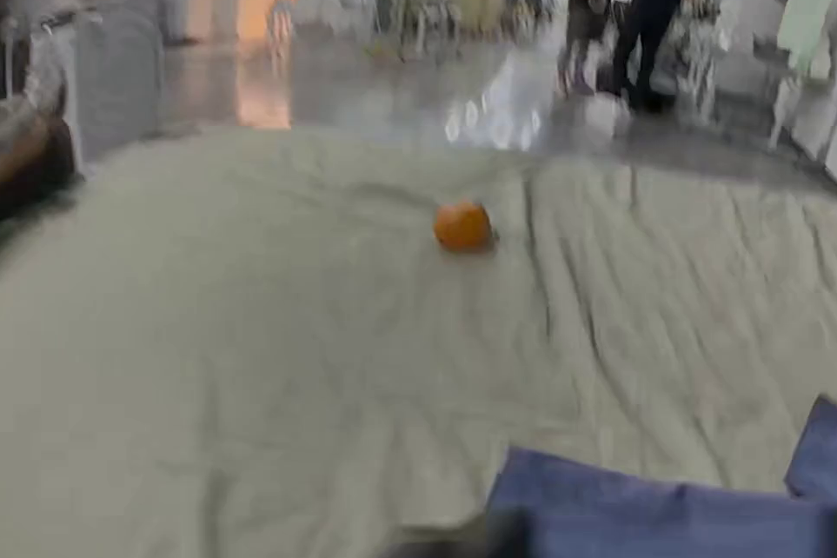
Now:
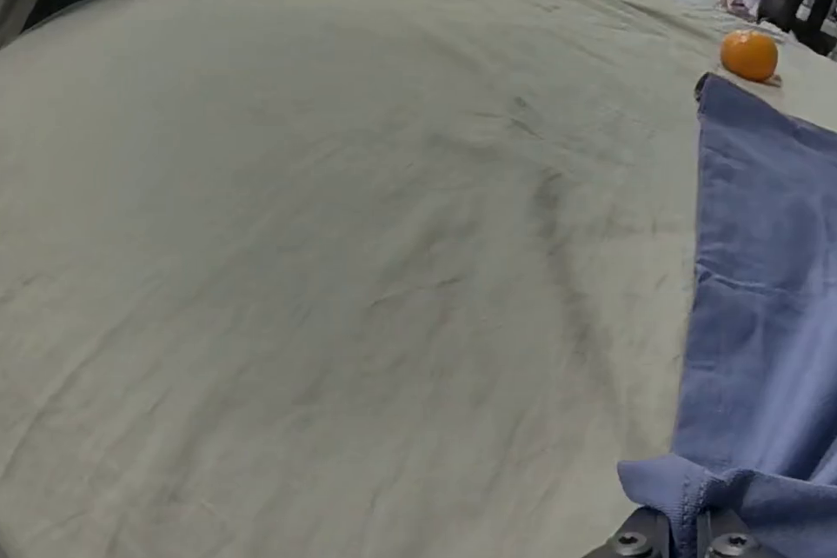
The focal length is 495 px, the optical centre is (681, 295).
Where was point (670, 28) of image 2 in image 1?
[403, 211]
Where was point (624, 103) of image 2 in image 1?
[307, 363]
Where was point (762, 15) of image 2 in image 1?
[599, 84]
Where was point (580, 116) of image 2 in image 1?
[265, 397]
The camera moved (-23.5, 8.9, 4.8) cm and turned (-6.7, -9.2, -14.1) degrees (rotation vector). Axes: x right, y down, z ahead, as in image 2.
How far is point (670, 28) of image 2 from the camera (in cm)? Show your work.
In image 1: (403, 211)
Lens distortion: too large to triangulate
Depth ≈ 62.9 cm
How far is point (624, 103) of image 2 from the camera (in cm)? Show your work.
In image 1: (307, 363)
Lens distortion: too large to triangulate
Depth ≈ 37.1 cm
